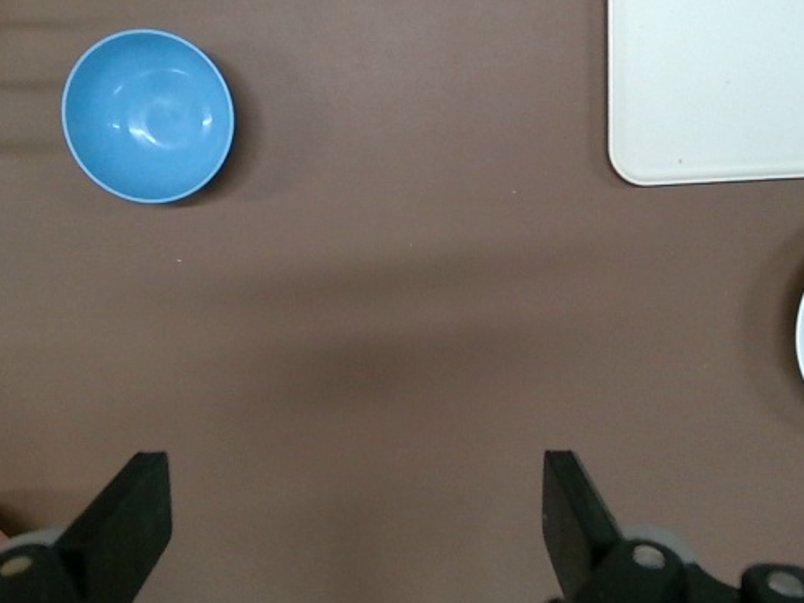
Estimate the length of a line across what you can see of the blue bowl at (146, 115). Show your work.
True size ≈ 13.6 cm
Edge pixels: (148, 30), (148, 203)
Size in the image = 203 - 30 = 173 px
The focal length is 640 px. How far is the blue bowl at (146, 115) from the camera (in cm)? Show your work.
Distance from the camera = focal length * true size / size in the image = 640 * 13.6 / 173 = 50.3 cm
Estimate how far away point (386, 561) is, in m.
0.599
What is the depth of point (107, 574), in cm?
11.8
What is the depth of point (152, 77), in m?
0.520
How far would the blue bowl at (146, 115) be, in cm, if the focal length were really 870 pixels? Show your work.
Distance from the camera = focal length * true size / size in the image = 870 * 13.6 / 173 = 68.4 cm
